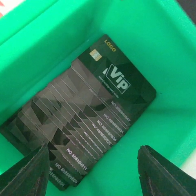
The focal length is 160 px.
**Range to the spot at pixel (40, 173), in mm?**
78

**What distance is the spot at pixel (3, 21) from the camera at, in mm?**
85

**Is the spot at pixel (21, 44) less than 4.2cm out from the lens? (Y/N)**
N

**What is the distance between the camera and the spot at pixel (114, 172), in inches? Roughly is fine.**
5

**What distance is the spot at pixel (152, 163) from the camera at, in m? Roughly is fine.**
0.07

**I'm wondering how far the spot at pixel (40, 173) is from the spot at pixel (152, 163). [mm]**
55

